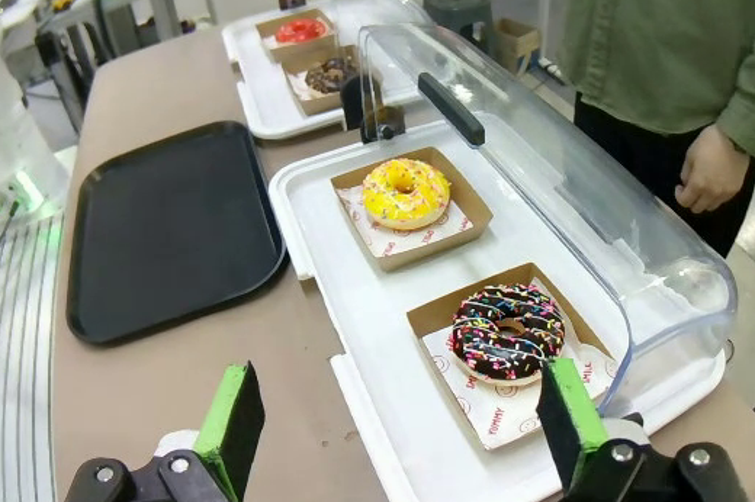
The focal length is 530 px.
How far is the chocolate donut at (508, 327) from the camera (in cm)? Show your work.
Actual size ≈ 9.2 cm
Edges: (452, 334), (564, 334)
Size in pixels = 564 - 452 = 112 px
Depth = focal length × actual size / size in pixels = 530 × 9.2 / 112 = 43.5 cm
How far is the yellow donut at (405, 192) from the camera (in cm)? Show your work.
Actual size ≈ 9.0 cm
Edges: (363, 194), (449, 194)
Size in pixels = 449 - 363 = 86 px
Depth = focal length × actual size / size in pixels = 530 × 9.0 / 86 = 55.5 cm
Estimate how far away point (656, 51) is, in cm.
54.9
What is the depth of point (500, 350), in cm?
40.3
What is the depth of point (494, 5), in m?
2.59
